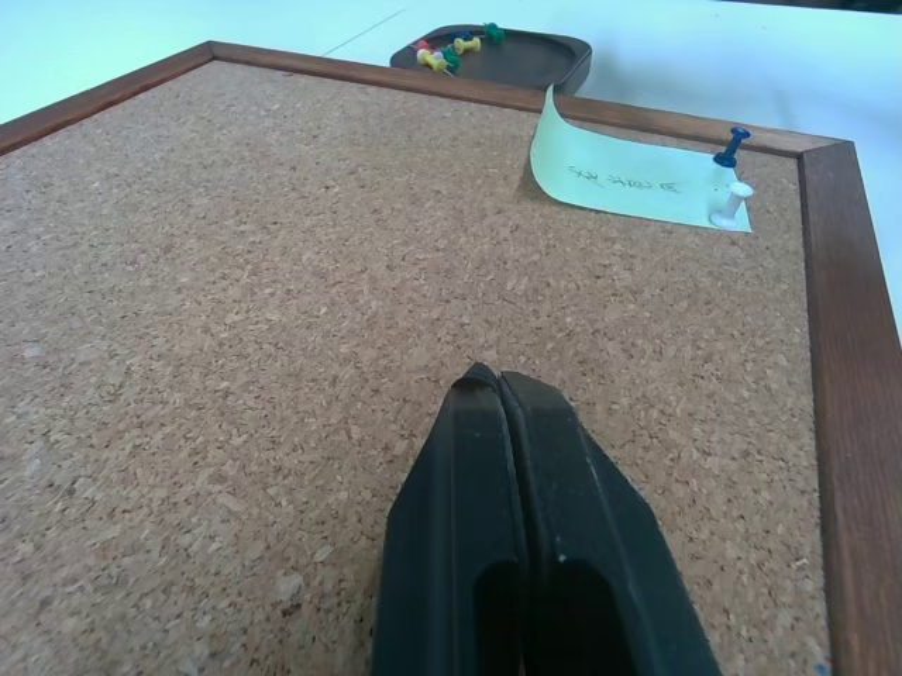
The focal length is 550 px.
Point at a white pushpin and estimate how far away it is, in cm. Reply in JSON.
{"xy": [740, 190], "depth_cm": 15.5}
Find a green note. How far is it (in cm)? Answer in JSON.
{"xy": [589, 169], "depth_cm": 18.5}
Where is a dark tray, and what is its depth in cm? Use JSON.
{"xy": [530, 59], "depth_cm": 27.6}
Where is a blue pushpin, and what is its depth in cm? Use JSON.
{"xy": [725, 158], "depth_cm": 18.9}
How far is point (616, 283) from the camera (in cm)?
14.1
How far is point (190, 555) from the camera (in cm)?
8.9
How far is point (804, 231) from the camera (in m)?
0.160
